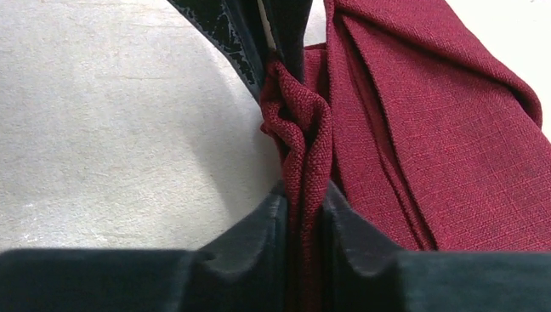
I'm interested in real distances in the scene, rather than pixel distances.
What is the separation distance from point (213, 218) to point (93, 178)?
5.0 centimetres

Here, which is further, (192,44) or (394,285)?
(192,44)

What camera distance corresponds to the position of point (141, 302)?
33 mm

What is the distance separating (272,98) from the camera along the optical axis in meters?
0.128

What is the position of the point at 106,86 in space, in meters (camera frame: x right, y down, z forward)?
(-0.075, -0.031, 0.169)

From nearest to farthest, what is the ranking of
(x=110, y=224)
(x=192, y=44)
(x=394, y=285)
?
1. (x=394, y=285)
2. (x=110, y=224)
3. (x=192, y=44)

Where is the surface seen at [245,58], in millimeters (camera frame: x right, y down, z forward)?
(-9, -30, 114)

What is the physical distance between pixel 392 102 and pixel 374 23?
0.047m

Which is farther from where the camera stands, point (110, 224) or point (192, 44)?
point (192, 44)

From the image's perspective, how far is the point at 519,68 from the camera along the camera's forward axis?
20.8cm

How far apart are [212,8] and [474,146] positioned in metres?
0.131

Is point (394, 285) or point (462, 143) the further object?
point (462, 143)

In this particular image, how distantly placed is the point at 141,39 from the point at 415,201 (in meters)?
0.148

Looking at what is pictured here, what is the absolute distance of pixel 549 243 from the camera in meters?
0.144

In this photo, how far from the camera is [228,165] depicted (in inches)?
6.27

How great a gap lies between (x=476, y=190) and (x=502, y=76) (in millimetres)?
60

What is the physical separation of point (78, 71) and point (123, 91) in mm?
22

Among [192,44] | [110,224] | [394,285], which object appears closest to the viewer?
[394,285]

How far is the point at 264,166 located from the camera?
161 mm

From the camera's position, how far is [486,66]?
0.560 ft

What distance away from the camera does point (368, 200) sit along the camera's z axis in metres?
0.148

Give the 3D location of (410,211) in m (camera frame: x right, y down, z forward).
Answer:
(0.055, 0.023, 0.147)

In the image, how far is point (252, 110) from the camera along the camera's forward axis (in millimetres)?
172
